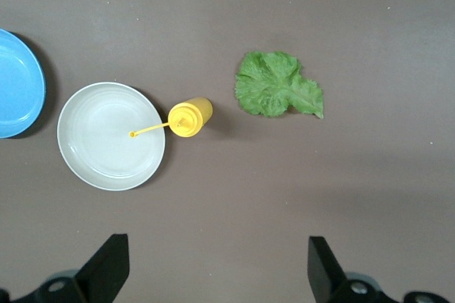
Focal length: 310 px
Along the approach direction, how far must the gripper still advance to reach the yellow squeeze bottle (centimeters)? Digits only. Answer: 25.0
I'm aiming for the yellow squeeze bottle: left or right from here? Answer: left
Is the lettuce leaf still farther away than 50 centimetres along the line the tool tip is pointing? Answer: nope
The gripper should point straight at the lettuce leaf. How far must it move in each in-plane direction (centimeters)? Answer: right: 7.3 / up: 9.7
